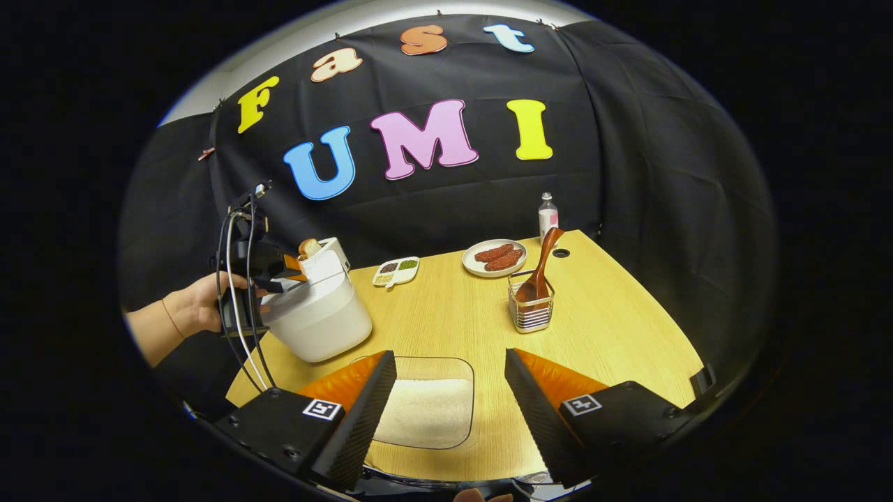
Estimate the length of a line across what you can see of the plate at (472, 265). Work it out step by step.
Physical size ≈ 20.5 cm
Edge pixels: (462, 258), (526, 258)
Size in the image = 526 - 462 = 64 px
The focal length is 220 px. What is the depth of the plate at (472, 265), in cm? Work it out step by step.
Depth = focal length · physical size / size in the image = 220 · 20.5 / 64 = 70.5 cm
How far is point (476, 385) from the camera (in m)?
0.315
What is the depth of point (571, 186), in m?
0.821
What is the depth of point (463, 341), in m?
0.420
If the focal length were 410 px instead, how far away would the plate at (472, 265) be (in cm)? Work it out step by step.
Depth = focal length · physical size / size in the image = 410 · 20.5 / 64 = 131.3 cm
